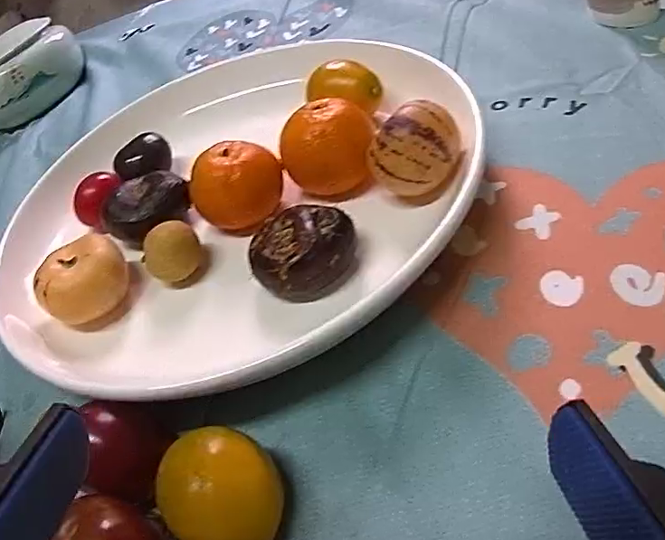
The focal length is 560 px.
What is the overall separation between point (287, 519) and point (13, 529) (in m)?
0.105

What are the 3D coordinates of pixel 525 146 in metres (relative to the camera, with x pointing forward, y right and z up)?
(0.251, 0.092, 0.059)

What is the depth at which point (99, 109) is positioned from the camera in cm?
44.1

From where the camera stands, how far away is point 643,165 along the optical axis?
216mm

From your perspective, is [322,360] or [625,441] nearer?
[625,441]

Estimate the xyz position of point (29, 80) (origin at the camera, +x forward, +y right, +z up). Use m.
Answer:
(0.485, -0.310, 0.192)

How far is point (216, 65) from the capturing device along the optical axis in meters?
0.348

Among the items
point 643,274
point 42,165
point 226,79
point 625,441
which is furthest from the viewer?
point 42,165

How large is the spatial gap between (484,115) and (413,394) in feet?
0.539

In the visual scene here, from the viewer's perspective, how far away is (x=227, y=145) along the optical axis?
0.824 feet

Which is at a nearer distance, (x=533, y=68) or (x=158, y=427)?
(x=158, y=427)

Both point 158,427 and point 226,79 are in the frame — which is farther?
point 226,79

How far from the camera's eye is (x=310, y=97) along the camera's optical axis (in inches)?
11.28

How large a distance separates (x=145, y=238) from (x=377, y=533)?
17.6 cm

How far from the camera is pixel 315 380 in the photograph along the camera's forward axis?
7.80 inches

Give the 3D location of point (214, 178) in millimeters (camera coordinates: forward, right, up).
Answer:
(243, -53, 41)

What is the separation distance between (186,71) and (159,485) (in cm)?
38.5

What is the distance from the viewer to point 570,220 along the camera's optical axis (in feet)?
0.692

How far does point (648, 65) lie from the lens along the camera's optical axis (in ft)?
0.867

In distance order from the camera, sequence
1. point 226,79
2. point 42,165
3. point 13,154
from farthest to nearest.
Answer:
1. point 13,154
2. point 42,165
3. point 226,79

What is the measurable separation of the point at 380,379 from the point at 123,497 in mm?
98

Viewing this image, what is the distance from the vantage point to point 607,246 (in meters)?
0.196

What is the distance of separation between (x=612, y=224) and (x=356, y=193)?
11.7 centimetres
